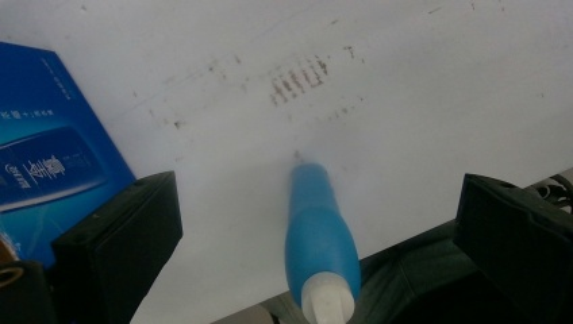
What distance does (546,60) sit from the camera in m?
0.320

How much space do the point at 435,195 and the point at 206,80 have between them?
0.305 m

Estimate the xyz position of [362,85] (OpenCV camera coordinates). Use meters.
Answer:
(0.085, -0.086, 0.329)

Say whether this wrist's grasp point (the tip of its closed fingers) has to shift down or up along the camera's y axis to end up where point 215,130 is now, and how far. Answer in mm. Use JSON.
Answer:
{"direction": "up", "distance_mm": 45}

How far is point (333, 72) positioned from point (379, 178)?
137 mm

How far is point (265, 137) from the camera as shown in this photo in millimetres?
344

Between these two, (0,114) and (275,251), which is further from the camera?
(275,251)

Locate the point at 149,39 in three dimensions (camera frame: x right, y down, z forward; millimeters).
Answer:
(-151, -135, 321)

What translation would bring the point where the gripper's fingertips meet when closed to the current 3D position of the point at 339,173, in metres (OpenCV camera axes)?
(0.054, 0.006, 0.240)

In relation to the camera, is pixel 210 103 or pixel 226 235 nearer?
pixel 210 103

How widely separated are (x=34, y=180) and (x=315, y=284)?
235 millimetres

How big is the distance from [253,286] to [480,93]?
0.366m

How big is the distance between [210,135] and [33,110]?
0.533 ft

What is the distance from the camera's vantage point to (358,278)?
20.3 cm

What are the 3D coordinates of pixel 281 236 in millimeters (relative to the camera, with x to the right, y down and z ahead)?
(-6, 95, 375)

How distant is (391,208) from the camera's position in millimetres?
364

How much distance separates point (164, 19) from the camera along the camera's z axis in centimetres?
31.6

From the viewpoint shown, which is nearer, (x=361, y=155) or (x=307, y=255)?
(x=307, y=255)

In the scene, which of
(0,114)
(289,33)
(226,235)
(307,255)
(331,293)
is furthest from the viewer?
(226,235)

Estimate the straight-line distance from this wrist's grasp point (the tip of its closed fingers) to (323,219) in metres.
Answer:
0.102

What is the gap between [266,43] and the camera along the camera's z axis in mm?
320

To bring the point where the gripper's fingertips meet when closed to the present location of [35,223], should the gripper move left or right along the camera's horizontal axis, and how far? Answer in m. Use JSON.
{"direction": "left", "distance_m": 0.199}

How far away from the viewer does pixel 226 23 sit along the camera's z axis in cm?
31.6

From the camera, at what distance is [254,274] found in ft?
1.275

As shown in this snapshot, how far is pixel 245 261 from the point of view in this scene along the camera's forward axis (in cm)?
38.4

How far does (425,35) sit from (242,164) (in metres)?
0.249

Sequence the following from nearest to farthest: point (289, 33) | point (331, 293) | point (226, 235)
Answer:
point (331, 293), point (289, 33), point (226, 235)
